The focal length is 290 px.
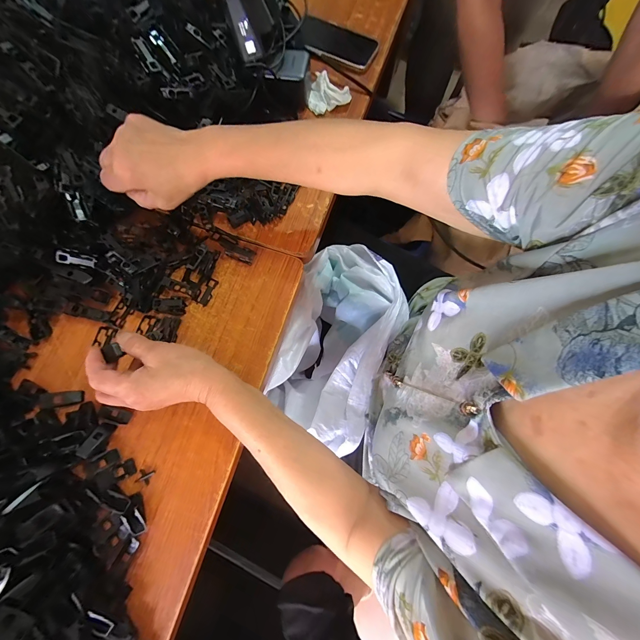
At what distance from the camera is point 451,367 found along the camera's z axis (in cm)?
26.8

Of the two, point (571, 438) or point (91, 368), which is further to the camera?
point (91, 368)

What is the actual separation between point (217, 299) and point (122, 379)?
0.146m

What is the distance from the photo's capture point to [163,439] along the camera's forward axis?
0.351 m

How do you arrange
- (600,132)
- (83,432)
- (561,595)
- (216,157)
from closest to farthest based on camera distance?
(561,595) < (600,132) < (216,157) < (83,432)

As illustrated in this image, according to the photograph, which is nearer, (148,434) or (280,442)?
(280,442)

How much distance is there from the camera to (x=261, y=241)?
1.340 feet

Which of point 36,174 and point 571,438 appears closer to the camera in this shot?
point 571,438

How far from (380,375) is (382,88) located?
151.4 cm

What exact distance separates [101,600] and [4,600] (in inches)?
3.22

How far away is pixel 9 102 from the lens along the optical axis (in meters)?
0.323

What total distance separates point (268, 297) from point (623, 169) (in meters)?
0.338

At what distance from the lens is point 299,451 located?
12.13 inches

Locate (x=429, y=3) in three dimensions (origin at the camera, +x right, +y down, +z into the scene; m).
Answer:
(0.285, -0.824, 0.749)

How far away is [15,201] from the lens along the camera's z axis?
34.1cm

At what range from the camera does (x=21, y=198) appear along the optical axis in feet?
1.123

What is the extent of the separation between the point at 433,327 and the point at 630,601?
0.683ft

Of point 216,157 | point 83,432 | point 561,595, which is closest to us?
point 561,595

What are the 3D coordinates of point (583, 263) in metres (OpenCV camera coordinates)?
(0.178, -0.038, 0.194)

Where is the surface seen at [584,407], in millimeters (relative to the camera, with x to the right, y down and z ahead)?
(146, 48, 159)

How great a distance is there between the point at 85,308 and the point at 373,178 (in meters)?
0.394

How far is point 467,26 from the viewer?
1.863 feet

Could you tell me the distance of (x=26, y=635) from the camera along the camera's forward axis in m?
0.270
